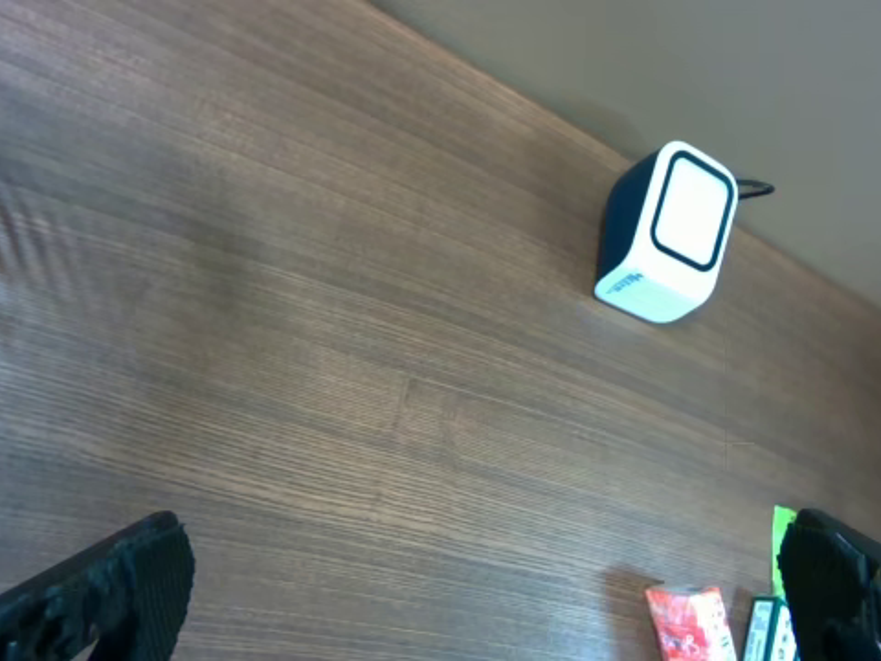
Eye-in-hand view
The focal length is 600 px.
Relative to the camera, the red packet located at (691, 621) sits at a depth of 40 centimetres.
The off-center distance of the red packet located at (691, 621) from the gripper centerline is 14 centimetres right.
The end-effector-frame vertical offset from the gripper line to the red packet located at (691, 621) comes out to 28 centimetres down.
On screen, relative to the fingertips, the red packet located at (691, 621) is lower.
